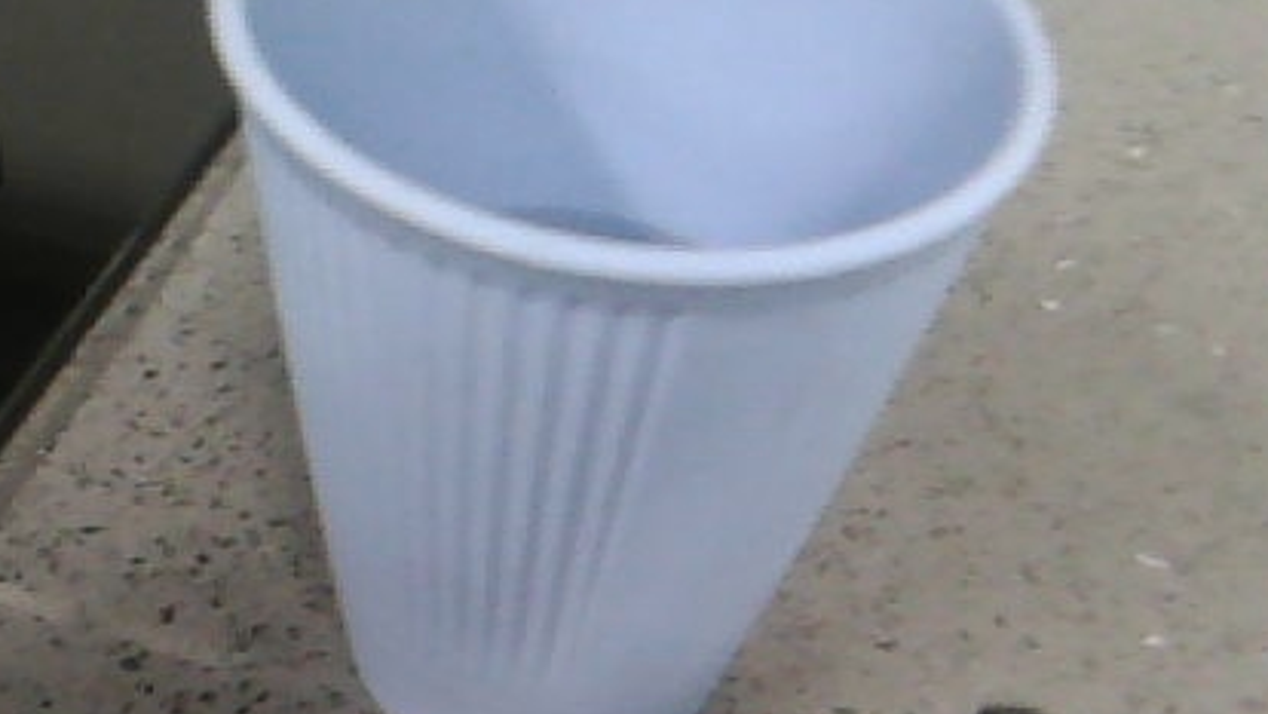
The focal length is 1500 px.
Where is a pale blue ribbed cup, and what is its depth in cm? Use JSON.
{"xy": [629, 307], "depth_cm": 12.8}
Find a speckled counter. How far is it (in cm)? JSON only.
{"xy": [1214, 335], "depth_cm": 28.5}
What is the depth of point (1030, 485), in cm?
25.4
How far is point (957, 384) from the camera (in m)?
0.270
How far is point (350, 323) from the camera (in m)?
0.145
